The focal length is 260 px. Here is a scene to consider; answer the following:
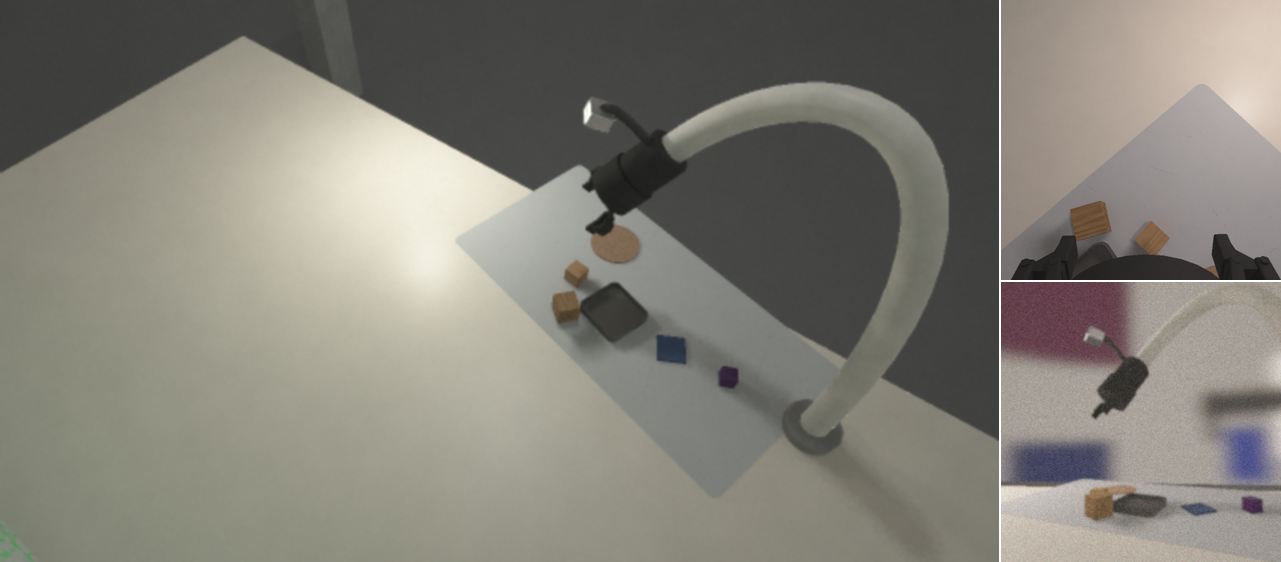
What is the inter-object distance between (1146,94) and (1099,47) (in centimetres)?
12.0

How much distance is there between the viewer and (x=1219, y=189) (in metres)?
0.371

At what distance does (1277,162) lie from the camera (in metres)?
0.381

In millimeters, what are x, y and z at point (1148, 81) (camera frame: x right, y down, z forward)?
(13, -96, 429)

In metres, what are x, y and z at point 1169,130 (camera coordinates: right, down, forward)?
(0.044, -0.014, 0.400)

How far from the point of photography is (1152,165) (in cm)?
38.4

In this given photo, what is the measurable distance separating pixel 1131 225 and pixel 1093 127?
0.519 ft

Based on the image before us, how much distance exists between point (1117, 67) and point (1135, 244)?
277 millimetres

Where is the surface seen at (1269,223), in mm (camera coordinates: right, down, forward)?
(177, 115, 355)

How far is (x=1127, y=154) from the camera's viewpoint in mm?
390

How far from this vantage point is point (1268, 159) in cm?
38.2

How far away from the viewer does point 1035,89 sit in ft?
1.408

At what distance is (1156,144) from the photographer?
39.4 cm

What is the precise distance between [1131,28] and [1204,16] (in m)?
0.132

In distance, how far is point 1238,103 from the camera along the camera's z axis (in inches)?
16.22

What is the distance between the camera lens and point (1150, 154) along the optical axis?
1.278ft
